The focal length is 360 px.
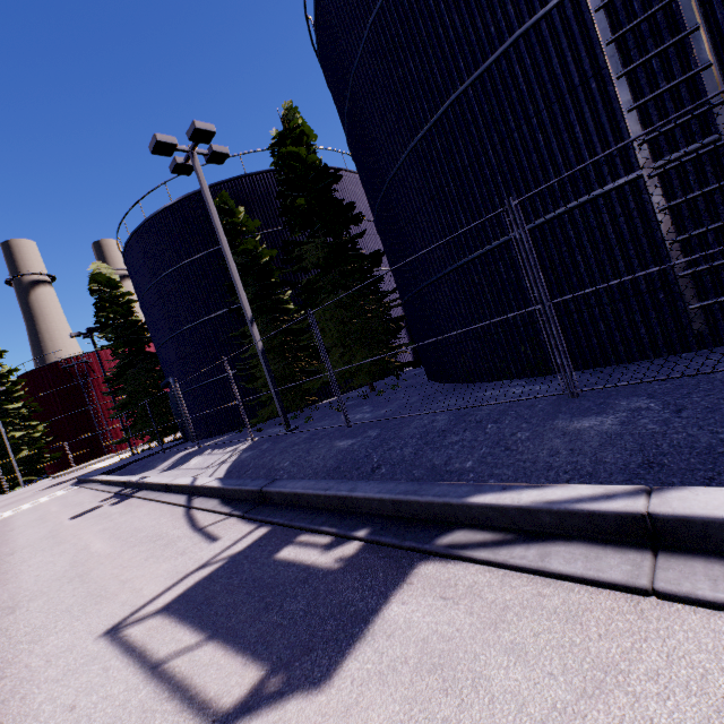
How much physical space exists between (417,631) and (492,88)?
852 centimetres

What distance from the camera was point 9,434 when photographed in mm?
36594

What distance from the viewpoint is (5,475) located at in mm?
36594

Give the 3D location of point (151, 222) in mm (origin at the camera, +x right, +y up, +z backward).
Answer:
(-11237, 7441, -19281)

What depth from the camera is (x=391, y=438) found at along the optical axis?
6.95 m

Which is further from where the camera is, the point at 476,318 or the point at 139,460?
the point at 139,460

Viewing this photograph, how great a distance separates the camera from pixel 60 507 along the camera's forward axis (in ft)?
44.8

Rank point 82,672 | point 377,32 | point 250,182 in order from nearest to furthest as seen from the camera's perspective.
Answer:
1. point 82,672
2. point 377,32
3. point 250,182

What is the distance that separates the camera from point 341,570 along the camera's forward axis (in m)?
3.28

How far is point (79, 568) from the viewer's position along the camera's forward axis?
5816 mm

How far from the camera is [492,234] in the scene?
25.0 feet

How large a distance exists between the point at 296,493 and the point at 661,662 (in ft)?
13.5

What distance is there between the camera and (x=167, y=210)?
18766 millimetres

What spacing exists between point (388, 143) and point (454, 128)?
2.48 m

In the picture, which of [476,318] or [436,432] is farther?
[476,318]

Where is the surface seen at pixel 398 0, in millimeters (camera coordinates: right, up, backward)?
(799, 7851, -7863)

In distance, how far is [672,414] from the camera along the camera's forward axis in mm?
3916

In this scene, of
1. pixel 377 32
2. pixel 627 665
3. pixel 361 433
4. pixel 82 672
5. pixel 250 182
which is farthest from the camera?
pixel 250 182

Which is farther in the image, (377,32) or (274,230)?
(274,230)

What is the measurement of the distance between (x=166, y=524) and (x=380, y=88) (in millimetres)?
10994

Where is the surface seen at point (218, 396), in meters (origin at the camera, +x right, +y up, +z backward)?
(-7.63, -1.84, -19.31)

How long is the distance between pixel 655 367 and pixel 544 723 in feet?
18.9

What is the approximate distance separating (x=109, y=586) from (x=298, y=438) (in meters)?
5.86
